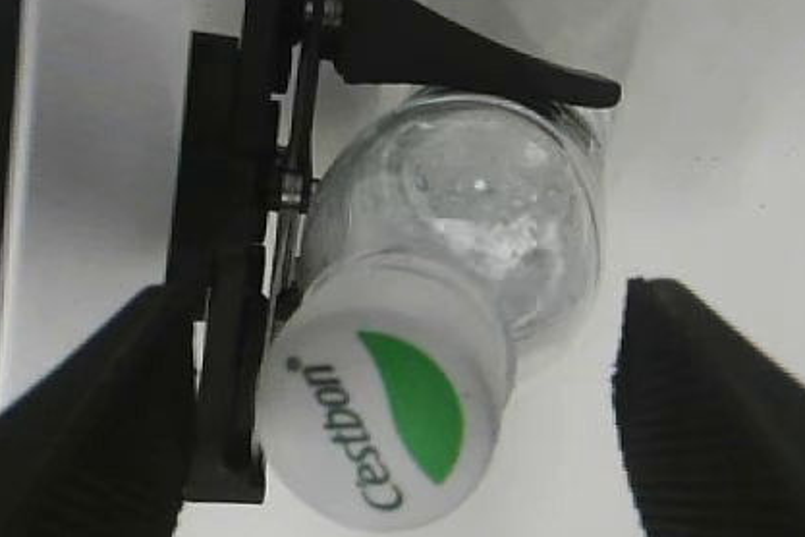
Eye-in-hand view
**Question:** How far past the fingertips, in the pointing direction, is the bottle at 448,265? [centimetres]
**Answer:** about 0.5 cm

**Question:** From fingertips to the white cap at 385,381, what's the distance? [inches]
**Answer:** about 0.5 in

